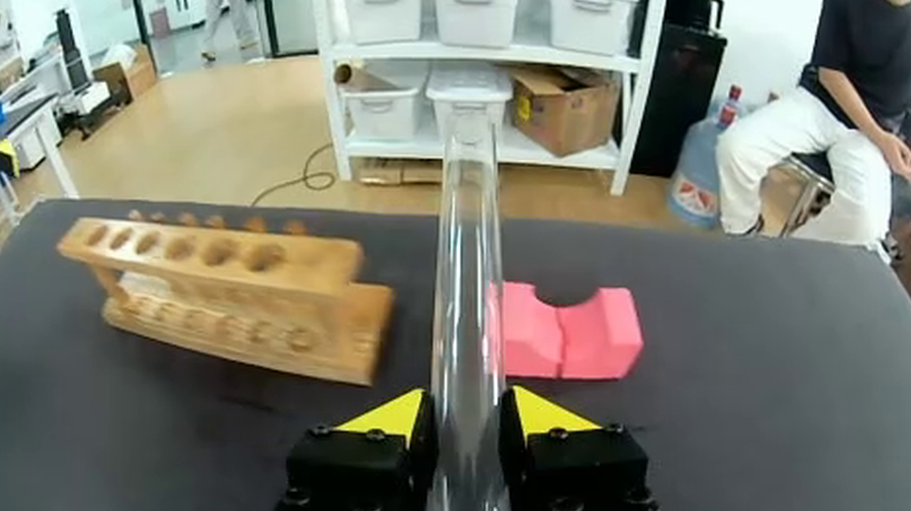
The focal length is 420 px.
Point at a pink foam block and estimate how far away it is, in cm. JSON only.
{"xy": [533, 333], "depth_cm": 22.0}
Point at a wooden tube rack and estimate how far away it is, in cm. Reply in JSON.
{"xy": [302, 290], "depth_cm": 17.3}
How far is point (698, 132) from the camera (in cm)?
137.8
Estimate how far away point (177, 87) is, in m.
2.669
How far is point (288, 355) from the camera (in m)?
0.225
